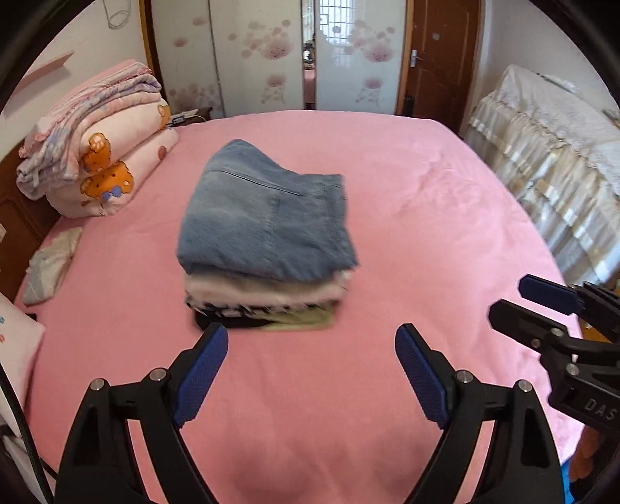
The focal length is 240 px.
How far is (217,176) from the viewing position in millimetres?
380

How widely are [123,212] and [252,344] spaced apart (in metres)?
0.71

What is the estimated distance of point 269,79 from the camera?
4.361ft

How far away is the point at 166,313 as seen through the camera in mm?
443

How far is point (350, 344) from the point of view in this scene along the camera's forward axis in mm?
407

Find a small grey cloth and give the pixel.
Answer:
(50, 263)

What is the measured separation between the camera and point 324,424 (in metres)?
0.32

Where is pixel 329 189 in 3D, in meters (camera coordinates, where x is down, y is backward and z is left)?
(-0.140, -0.440, -0.038)

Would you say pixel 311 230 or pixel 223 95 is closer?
pixel 311 230

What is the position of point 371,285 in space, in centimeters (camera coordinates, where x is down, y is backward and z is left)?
(4.5, -47.8, -12.6)

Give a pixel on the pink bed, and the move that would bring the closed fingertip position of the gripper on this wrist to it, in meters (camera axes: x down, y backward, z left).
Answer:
(426,240), offset (-0.092, -0.415, -0.291)

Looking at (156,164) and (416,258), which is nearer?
(416,258)

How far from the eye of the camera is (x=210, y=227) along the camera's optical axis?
0.32 m

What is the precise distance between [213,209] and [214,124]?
1056 mm

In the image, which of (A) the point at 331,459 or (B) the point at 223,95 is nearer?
(A) the point at 331,459

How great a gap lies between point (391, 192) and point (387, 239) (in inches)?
7.80

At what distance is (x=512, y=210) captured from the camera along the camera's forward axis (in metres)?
0.61

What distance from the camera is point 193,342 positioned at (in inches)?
16.15

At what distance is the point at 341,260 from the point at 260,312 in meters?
0.17
